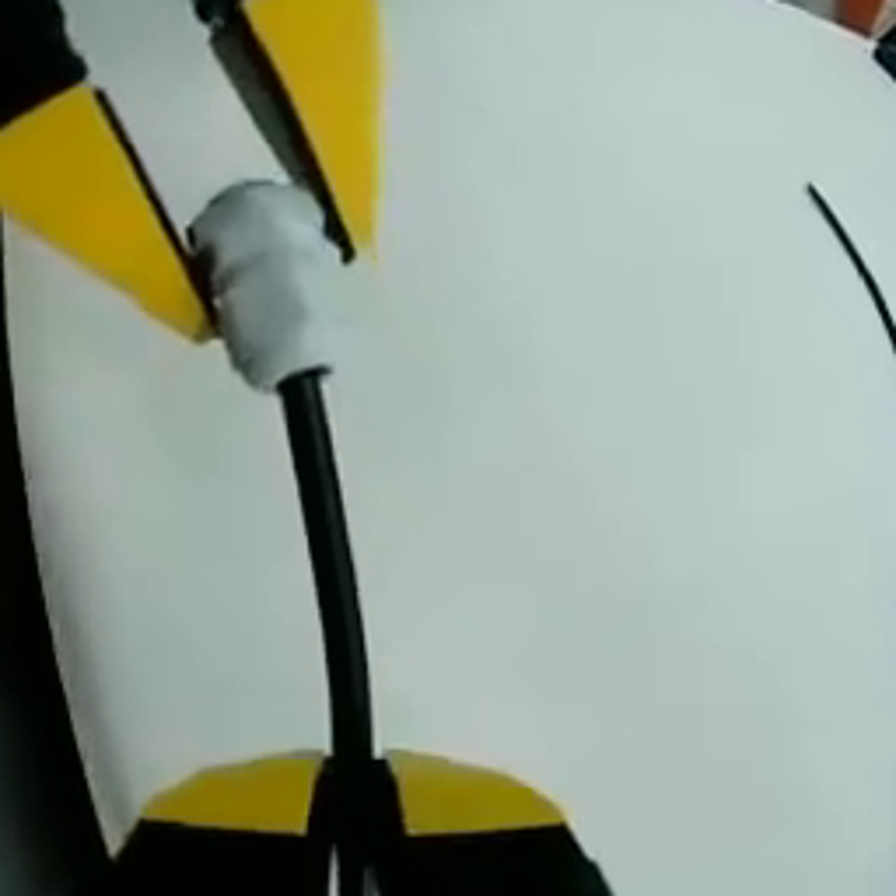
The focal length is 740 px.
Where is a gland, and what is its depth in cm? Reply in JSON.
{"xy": [257, 278], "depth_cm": 10.7}
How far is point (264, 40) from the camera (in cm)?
9.5
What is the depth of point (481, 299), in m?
0.291
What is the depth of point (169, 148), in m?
0.289
